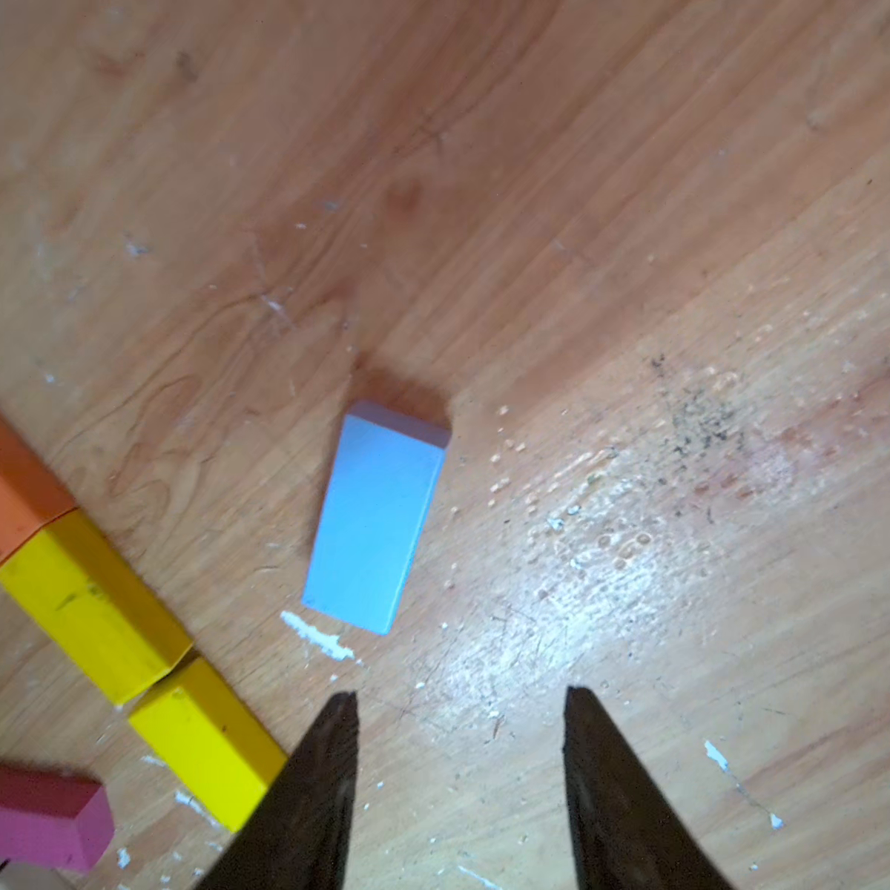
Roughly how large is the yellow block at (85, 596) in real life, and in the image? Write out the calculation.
Physical size ≈ 5.9 cm
Opposite edges: (32, 537), (158, 678)
Apparent size = √((158 − 32)² + (678 − 537)²) = 189 px
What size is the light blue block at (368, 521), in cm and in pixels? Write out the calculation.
Physical size ≈ 6.3 cm
Opposite edges: (339, 619), (401, 414)
Apparent size = √((401 − 339)² + (619 − 414)²) = 214 px
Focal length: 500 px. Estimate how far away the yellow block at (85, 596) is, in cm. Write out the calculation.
Depth = focal length × physical size ÷ apparent size = 500 × 5.9 ÷ 189 = 15.6 cm
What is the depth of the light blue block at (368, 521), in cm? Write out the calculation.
Depth = focal length × physical size ÷ apparent size = 500 × 6.3 ÷ 214 = 14.7 cm
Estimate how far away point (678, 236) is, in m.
0.127
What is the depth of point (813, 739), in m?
0.163
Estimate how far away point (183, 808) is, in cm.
20.9
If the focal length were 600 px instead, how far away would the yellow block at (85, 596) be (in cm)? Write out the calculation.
Depth = focal length × physical size ÷ apparent size = 600 × 5.9 ÷ 189 = 18.7 cm
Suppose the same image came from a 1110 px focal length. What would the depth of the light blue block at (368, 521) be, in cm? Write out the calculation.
Depth = focal length × physical size ÷ apparent size = 1110 × 6.3 ÷ 214 = 32.7 cm
